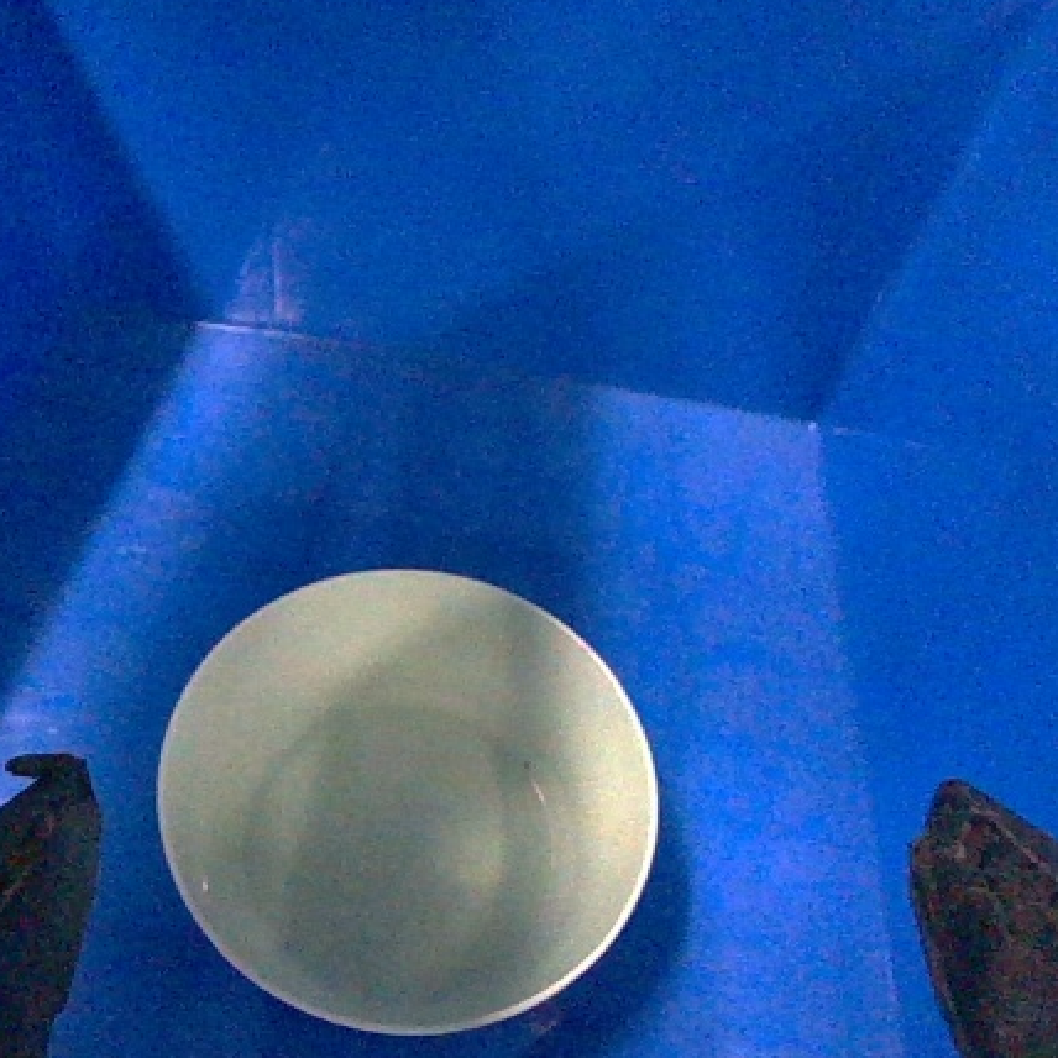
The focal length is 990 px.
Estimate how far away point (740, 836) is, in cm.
28.5
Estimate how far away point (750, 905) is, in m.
0.271
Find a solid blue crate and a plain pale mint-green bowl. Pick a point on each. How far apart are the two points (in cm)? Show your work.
Solid blue crate: at (475, 186), depth ≈ 35.0 cm
Plain pale mint-green bowl: at (406, 802), depth ≈ 27.9 cm
Gap across the image ≈ 20.3 cm
Depth gap = 35.0 - 27.9 = 7.1 cm
Distance = sqrt(gap across the image^2 + depth gap^2) = sqrt(20.3^2 + 7.1^2) = 21.5 cm
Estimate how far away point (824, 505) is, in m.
0.375
